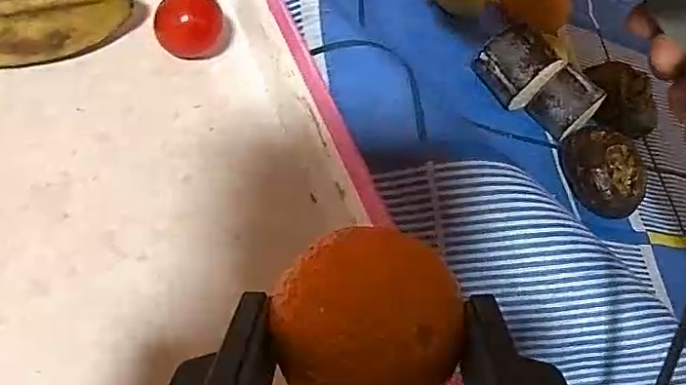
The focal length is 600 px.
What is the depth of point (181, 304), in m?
0.159
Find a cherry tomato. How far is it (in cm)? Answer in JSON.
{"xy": [187, 19], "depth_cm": 19.8}
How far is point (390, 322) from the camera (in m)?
0.101
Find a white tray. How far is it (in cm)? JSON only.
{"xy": [79, 221], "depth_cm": 16.1}
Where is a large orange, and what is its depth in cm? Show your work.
Location: (367, 309)
Opposite edges: (269, 324), (463, 324)
Size in pixels = 463 − 269 = 194 px
Physical size ≈ 3.6 cm
Depth = focal length × physical size / size in pixels = 600 × 3.6 / 194 = 11.1 cm
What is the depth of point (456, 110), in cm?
25.7
